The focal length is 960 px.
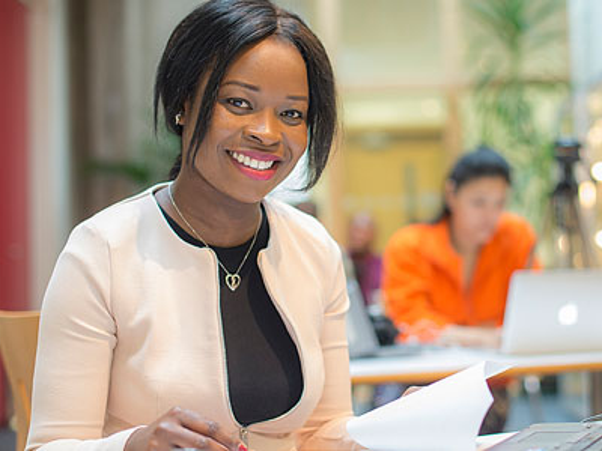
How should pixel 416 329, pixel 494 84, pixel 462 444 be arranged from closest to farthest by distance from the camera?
pixel 462 444 → pixel 416 329 → pixel 494 84

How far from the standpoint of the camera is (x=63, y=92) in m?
7.55

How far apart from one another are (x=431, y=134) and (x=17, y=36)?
3.17 metres

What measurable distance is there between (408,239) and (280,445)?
2.16 meters

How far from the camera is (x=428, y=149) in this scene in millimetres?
7634

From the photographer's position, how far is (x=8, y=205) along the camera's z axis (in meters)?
6.78

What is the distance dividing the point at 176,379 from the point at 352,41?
21.6 feet

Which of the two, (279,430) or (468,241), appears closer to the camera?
(279,430)

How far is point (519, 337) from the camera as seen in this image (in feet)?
8.98

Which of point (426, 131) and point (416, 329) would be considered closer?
point (416, 329)

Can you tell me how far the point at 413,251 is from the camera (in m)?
3.51

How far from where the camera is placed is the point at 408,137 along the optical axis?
7633 millimetres

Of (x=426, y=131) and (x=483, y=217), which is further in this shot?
(x=426, y=131)

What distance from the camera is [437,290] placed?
138 inches

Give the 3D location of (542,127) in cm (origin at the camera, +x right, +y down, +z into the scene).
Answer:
(179, -73, 703)

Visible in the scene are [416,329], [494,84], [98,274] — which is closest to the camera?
[98,274]

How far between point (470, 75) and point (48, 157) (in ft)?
10.8

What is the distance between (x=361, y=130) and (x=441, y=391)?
664cm

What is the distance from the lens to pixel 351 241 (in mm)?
6013

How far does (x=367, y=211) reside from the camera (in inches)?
302

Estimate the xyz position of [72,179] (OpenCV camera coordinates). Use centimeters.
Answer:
(-179, -36, 775)

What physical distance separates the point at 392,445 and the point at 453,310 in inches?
95.5

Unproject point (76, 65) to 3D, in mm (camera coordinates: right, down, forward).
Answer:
(-1819, -1301, 7964)
